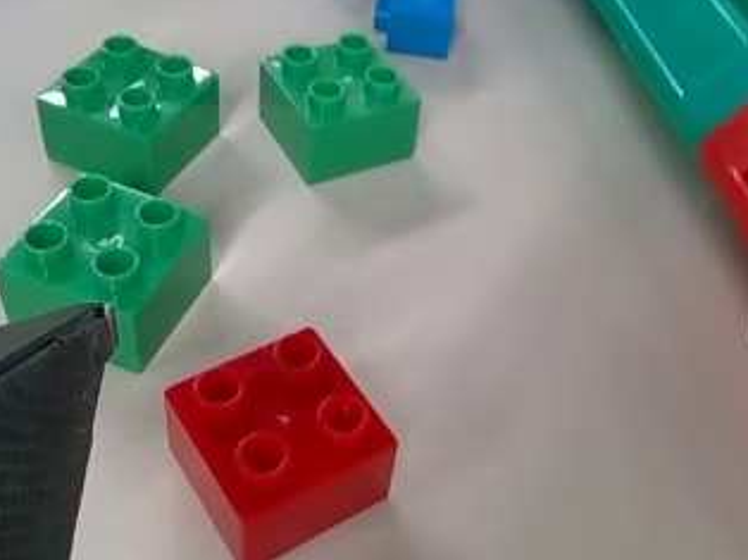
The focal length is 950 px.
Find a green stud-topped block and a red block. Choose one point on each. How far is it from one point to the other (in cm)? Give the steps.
Green stud-topped block: at (110, 244), depth ≈ 19.6 cm
Red block: at (284, 449), depth ≈ 16.5 cm
Offset across the image ≈ 5.4 cm
Depth offset = 19.6 − 16.5 = 3.1 cm
Total distance = √(offset across the image² + depth offset²) = √(5.4² + 3.1²) = 6.2 cm
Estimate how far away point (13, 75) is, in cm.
26.4
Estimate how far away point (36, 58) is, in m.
0.270
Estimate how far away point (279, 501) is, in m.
0.161
